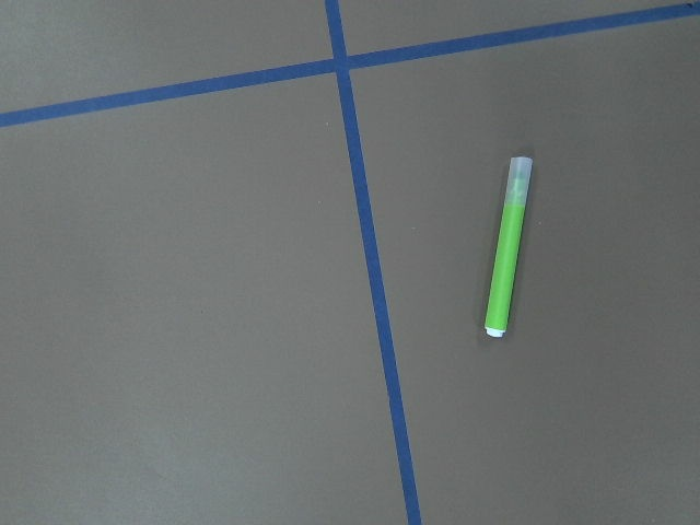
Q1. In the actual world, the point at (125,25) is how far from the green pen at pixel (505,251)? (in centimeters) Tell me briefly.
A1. Approximately 33.1cm.

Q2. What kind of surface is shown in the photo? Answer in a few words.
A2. A flat grey surface with lines

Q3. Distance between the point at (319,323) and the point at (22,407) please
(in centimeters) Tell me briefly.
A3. Somewhere around 24.0cm.

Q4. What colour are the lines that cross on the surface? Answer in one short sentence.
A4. The lines are blue.

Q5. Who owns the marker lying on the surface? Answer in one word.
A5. Unknown

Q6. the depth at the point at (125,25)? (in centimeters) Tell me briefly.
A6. Somewhere near 38.1cm.

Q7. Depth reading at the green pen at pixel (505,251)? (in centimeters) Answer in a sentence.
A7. The green pen at pixel (505,251) sits about 37.6cm away.

